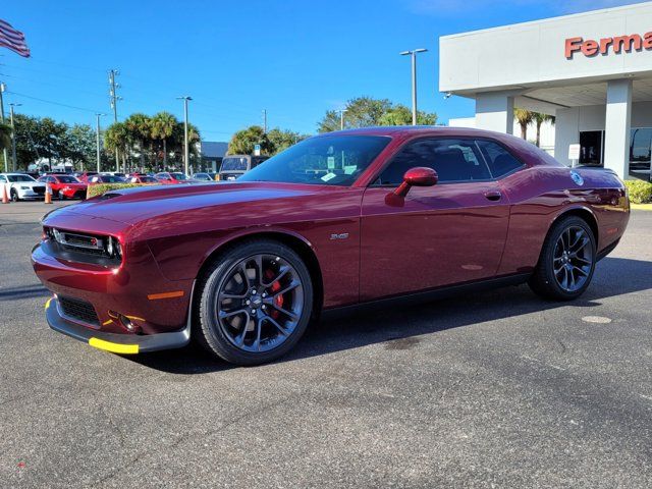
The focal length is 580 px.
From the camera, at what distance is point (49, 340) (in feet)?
12.9

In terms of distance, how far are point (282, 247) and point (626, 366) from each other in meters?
2.16

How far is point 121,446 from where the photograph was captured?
246cm

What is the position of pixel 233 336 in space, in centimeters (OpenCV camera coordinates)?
(-53, 53, 335)

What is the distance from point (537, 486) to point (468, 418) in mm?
590

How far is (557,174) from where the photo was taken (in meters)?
4.98

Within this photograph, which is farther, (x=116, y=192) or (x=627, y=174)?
(x=627, y=174)

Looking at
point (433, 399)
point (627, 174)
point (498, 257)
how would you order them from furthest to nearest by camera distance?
1. point (627, 174)
2. point (498, 257)
3. point (433, 399)

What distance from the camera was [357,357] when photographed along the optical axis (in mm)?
3594

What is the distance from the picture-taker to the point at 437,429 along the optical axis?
2.61 metres

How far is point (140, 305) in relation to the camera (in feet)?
9.95

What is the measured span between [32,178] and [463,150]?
3036cm

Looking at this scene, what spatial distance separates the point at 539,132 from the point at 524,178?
36030 mm

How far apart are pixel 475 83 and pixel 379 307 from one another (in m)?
18.1

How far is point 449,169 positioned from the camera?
4.35 m

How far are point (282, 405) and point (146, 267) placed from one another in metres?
1.00

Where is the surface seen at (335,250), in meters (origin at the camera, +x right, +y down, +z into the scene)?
(0.06, 0.03, 3.60)

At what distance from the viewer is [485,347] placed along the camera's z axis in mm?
3781

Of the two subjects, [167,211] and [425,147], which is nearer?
[167,211]

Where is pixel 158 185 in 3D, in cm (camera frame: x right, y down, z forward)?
(-122, -43, 423)

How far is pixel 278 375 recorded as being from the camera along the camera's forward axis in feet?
10.8

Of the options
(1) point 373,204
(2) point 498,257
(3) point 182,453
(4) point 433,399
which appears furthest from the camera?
(2) point 498,257

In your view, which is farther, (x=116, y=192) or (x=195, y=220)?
(x=116, y=192)
